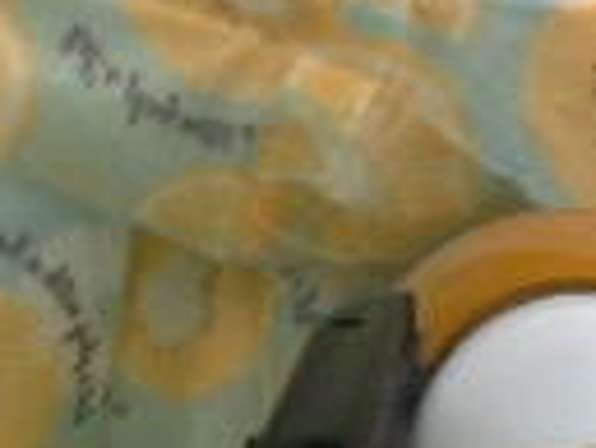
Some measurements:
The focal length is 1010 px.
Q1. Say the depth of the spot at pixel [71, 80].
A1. 18.8 centimeters.

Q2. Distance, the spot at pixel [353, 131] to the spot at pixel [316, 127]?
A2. 0.7 centimeters.

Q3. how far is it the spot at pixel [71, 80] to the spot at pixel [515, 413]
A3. 12.0 centimeters.

